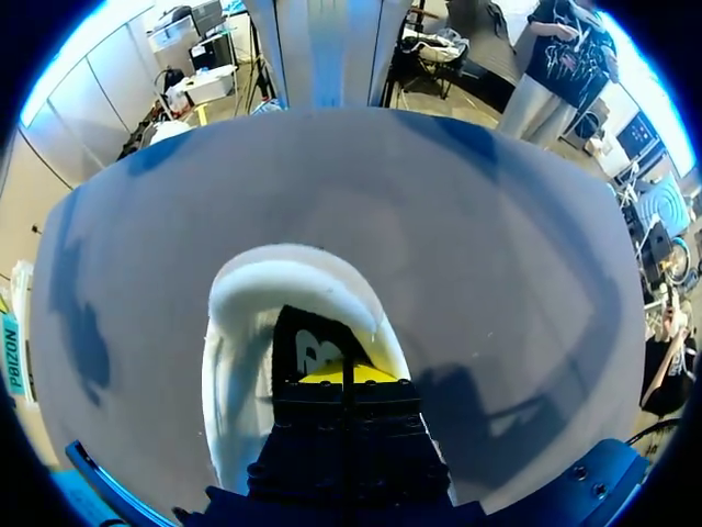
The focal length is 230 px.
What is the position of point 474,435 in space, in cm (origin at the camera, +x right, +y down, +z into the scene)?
(10.9, 14.5, 14.1)

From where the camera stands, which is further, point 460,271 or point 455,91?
point 455,91

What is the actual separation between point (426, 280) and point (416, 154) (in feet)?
0.464

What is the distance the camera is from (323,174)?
0.683 feet

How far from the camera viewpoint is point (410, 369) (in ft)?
0.525

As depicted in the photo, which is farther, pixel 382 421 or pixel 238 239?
pixel 238 239

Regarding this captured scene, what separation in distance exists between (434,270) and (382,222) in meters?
0.061

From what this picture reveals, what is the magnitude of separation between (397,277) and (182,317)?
18.8 cm

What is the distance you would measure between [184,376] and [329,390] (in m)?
0.159

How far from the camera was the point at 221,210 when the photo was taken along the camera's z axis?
192mm

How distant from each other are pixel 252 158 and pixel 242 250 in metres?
0.108

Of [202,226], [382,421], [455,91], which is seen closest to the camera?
[382,421]

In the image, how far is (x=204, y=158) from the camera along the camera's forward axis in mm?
212

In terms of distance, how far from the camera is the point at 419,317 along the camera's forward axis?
172 mm

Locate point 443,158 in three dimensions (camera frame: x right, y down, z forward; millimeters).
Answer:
(106, -124, 225)

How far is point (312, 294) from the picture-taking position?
0.226ft

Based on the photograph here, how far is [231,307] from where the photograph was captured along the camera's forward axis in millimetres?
76

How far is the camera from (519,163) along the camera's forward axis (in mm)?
241

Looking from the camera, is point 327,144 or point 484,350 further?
point 327,144

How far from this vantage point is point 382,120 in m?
0.239

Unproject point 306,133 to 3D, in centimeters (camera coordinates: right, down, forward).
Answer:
(-4.8, -15.2, 22.6)

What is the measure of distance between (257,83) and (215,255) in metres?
1.092

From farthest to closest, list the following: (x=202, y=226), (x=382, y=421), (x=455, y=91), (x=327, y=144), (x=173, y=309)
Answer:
(x=455, y=91) → (x=327, y=144) → (x=202, y=226) → (x=173, y=309) → (x=382, y=421)
